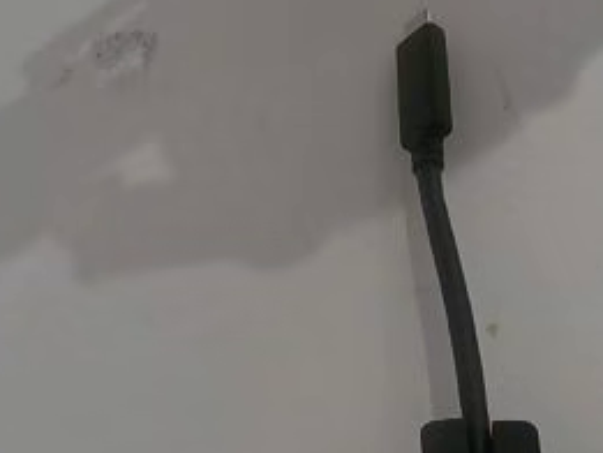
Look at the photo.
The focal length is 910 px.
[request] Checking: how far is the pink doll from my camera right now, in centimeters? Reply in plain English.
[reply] I'd need a view that shows the pink doll, and this one doesn't.
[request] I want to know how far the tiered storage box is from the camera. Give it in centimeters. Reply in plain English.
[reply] I don't see any tiered storage box in this image.
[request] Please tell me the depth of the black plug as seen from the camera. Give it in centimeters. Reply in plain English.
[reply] In camera coordinates, the black plug has a depth of 20.0 cm.
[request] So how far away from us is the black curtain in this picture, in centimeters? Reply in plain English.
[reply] This photo doesn't show any black curtain.
